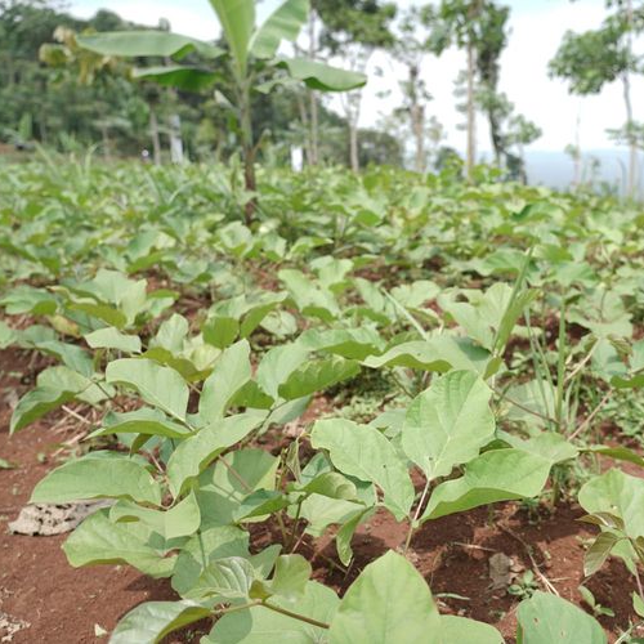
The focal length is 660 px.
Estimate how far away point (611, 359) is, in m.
1.823
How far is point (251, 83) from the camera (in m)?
4.143
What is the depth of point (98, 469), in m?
1.343
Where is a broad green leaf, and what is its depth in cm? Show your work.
Position in the image: (146, 44)
Endpoints: (76, 40), (223, 50)
Apparent span = sqrt((223 - 76)^2 + (50 - 40)^2) = 147 px
Actual span ≈ 90.0 cm
Distance = focal length * actual span / apparent span = 660 * 90.0 / 147 = 404.1 cm
